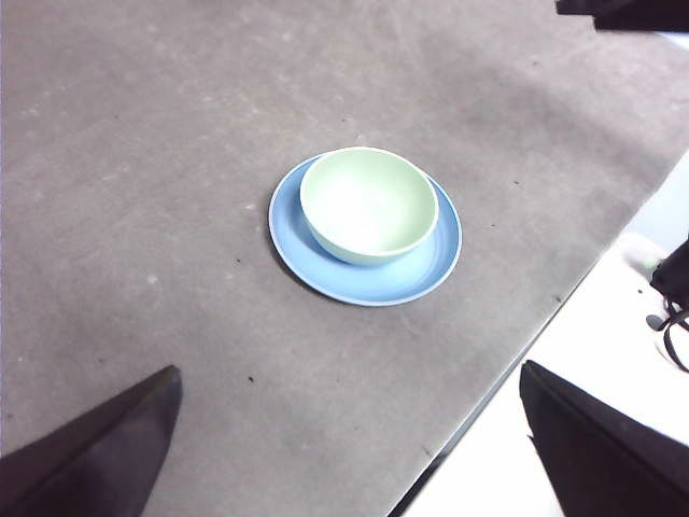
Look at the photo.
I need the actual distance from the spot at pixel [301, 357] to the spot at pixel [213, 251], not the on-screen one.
About 140 mm.
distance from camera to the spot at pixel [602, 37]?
About 807 mm.
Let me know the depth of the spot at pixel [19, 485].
About 73 mm.
